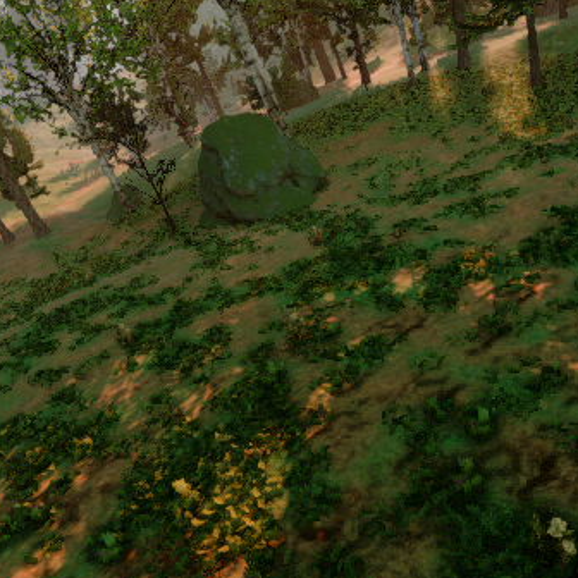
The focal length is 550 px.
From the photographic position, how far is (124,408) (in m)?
14.2

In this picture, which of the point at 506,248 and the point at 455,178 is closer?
the point at 506,248

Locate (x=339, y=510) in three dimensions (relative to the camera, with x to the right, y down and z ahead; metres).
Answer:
(0.85, 3.68, 8.74)

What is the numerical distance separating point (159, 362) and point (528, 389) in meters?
10.3

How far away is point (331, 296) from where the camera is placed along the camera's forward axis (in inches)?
659

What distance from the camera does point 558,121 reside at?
89.4 ft

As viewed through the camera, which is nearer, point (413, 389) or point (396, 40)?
point (413, 389)

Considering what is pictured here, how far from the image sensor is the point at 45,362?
18.9 metres

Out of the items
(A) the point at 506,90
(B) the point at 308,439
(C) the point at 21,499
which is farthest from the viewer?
(A) the point at 506,90

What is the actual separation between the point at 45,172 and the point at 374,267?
209ft

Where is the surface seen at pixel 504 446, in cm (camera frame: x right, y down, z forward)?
(365, 267, 888)

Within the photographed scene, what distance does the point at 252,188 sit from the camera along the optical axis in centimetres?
2976

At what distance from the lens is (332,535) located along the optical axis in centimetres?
829

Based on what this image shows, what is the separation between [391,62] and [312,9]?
520 inches

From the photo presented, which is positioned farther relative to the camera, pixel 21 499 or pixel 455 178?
pixel 455 178

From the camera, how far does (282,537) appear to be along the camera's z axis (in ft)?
28.1

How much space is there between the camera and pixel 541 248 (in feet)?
53.0

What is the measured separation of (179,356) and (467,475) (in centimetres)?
967

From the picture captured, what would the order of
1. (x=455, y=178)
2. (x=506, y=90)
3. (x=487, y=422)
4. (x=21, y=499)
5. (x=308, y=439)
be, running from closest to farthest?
(x=487, y=422), (x=308, y=439), (x=21, y=499), (x=455, y=178), (x=506, y=90)

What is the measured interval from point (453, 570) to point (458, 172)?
848 inches

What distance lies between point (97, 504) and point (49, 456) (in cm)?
299

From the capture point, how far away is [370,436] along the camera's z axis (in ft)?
33.5

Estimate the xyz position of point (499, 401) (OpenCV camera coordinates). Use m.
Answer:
(3.97, 2.15, 9.98)
